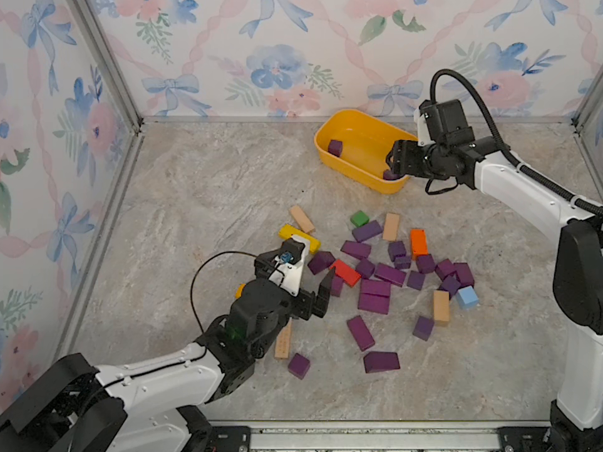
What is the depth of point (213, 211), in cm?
105.5
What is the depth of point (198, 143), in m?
1.180
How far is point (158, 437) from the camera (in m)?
0.589
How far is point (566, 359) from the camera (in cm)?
63.1
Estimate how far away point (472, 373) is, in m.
0.841
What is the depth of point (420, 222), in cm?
103.9
